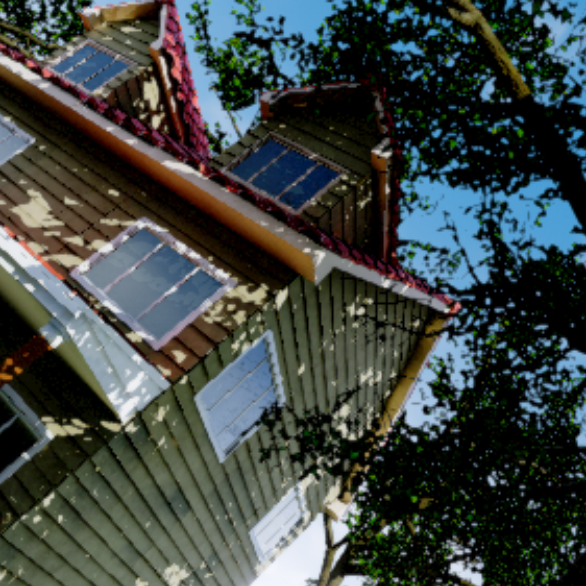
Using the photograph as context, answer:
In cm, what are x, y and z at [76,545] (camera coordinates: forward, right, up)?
(796, -278, -320)

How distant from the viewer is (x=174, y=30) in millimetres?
12453

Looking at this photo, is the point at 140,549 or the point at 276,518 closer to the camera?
the point at 140,549

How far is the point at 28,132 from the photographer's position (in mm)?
11191

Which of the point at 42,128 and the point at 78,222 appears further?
the point at 42,128

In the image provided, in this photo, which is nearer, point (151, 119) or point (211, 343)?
point (211, 343)

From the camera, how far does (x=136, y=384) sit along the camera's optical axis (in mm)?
7242

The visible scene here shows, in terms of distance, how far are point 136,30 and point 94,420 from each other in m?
8.45

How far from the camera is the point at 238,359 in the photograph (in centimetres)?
860

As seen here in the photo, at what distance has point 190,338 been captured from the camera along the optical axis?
321 inches

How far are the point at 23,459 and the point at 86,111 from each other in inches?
231

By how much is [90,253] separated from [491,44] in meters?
5.67

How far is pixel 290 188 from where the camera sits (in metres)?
9.73

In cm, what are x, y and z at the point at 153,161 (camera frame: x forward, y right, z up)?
(967, -211, 191)

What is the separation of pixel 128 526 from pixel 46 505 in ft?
6.17

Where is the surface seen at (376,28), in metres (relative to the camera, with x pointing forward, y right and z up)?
(12.90, 1.38, 4.81)

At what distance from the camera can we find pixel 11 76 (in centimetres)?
1174

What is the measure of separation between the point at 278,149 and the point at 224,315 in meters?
3.20

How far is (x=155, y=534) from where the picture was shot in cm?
941

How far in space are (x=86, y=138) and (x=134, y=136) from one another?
1390mm

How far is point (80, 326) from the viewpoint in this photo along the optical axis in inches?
241

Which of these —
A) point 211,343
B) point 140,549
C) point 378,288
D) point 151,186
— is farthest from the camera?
point 378,288

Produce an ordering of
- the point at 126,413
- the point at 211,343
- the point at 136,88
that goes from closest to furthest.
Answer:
the point at 126,413, the point at 211,343, the point at 136,88
